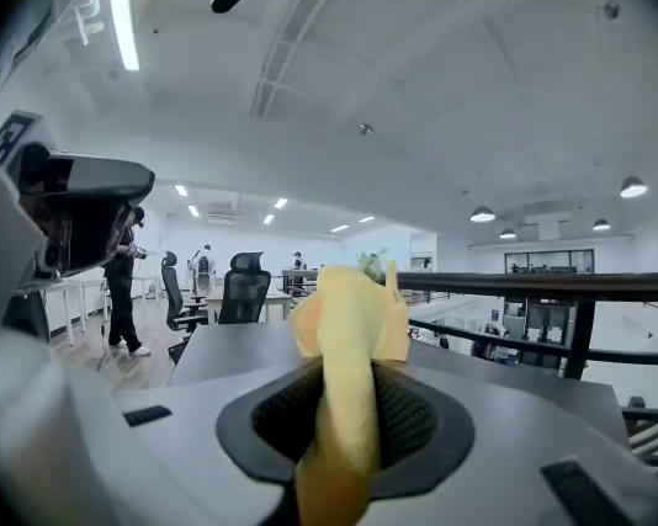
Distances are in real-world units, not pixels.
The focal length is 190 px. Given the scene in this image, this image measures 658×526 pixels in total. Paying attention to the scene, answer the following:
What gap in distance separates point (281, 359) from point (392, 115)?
333.5 cm

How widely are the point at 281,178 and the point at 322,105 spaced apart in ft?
4.197

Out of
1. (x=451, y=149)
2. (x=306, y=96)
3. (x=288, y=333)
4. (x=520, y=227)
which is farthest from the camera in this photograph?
(x=520, y=227)

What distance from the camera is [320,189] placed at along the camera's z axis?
9.808ft

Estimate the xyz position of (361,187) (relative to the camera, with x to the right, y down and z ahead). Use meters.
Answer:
(0.586, -1.395, 3.263)

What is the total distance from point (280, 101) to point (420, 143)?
2444mm

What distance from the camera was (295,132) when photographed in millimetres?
2630

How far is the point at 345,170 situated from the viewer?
10.102ft

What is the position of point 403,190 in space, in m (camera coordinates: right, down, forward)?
(1.556, -1.556, 3.600)

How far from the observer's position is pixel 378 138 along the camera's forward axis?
9.376 ft

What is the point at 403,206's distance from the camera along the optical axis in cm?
370.8

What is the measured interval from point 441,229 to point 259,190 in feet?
14.526

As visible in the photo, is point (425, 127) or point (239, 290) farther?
point (425, 127)

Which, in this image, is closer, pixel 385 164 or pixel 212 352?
pixel 212 352

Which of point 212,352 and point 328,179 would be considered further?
point 328,179

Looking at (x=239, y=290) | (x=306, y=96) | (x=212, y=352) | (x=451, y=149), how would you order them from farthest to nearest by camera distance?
(x=451, y=149) > (x=306, y=96) > (x=239, y=290) > (x=212, y=352)

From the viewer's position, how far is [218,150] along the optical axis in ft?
7.392

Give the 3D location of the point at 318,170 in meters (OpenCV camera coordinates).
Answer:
(-0.192, -1.528, 2.909)

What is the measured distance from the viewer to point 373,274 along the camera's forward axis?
0.606m

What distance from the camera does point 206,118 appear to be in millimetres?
2072

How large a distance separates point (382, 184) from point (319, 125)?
1.590 meters

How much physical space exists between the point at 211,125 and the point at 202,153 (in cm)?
45.8

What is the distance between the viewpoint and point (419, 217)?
3971 mm
